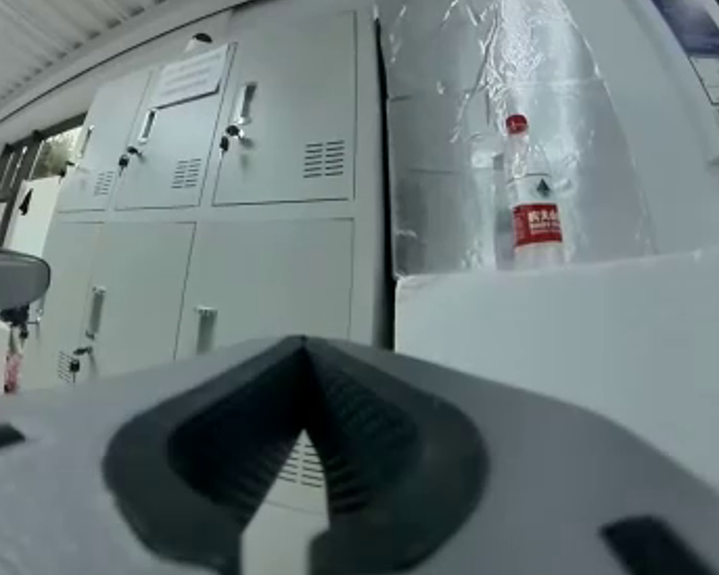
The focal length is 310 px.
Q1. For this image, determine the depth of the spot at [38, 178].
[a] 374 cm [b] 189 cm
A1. [b]

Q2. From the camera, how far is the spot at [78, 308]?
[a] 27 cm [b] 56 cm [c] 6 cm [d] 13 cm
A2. [b]

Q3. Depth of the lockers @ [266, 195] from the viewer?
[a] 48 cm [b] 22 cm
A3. [a]

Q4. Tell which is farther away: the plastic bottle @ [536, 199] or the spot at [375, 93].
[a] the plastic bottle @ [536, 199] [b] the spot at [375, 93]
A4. [b]

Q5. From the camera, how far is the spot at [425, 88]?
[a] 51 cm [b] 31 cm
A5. [a]

